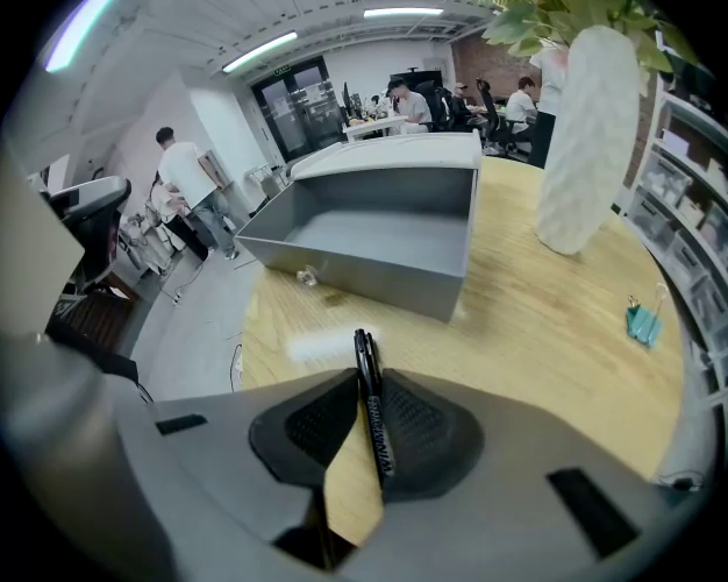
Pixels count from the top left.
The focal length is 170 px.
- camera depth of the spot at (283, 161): 3.8 m
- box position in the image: (377, 231)
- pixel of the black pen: (371, 394)
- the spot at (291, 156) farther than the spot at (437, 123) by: 2.3 m
